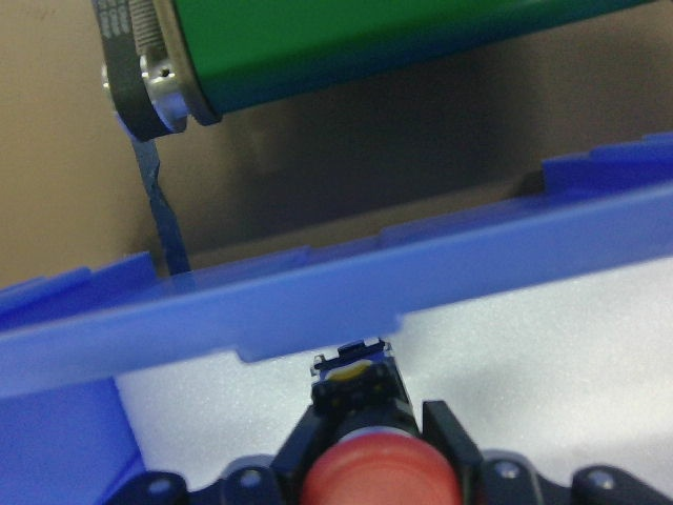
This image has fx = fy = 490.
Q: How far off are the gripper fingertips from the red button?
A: That's about 5.0 cm.
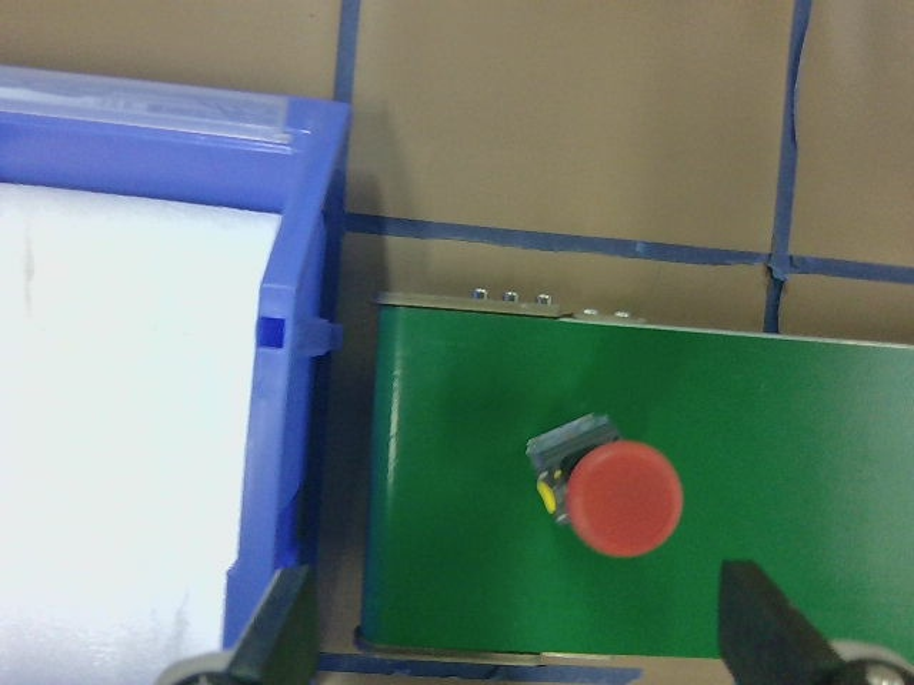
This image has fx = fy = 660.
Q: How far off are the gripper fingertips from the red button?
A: That's about 9.2 cm.
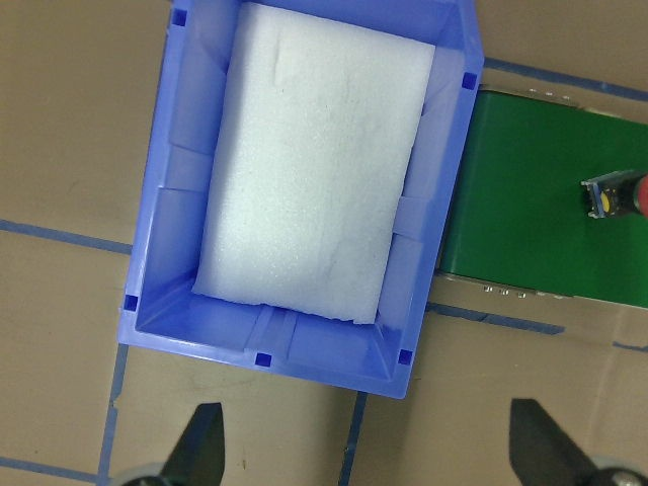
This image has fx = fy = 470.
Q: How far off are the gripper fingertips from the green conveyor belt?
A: That's about 27.5 cm.
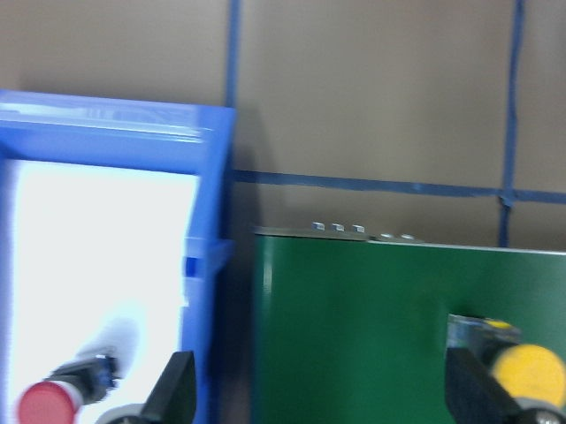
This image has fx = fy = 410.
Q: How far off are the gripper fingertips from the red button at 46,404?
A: That's about 19.4 cm.
